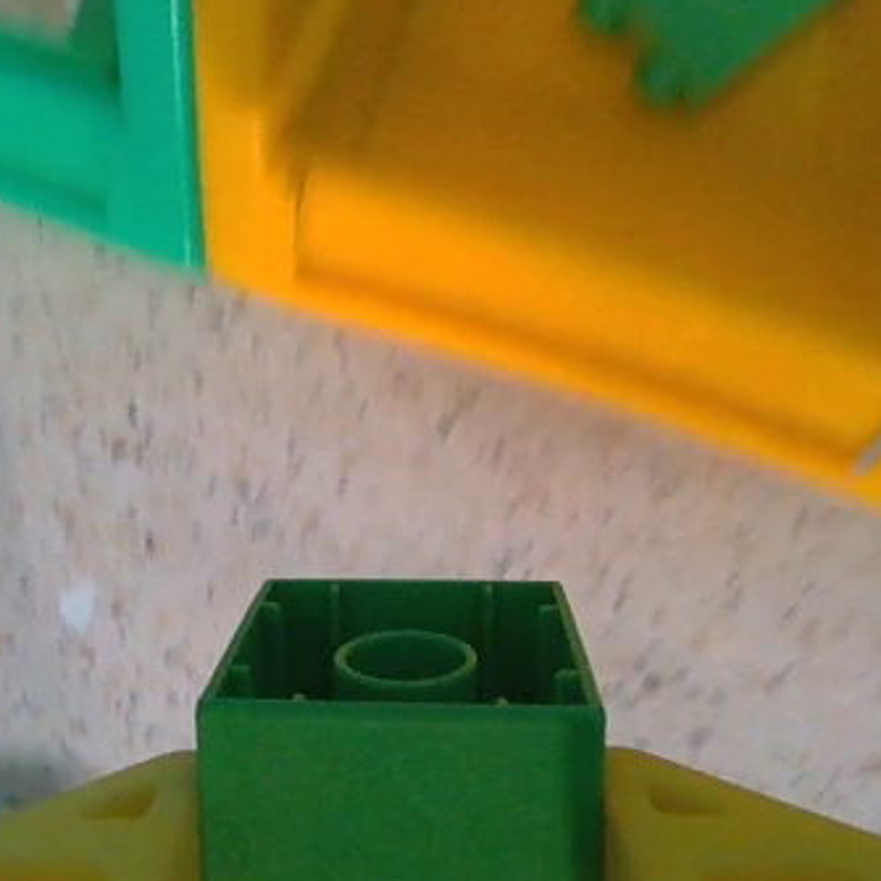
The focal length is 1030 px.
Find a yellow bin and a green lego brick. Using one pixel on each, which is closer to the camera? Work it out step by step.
Yellow bin: at (863, 269), depth ≈ 17.8 cm
Green lego brick: at (401, 735), depth ≈ 7.7 cm
Depths: 7.7 < 17.8
Closer: green lego brick
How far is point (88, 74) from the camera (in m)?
0.157
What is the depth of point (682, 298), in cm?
14.2
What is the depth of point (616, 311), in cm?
14.7
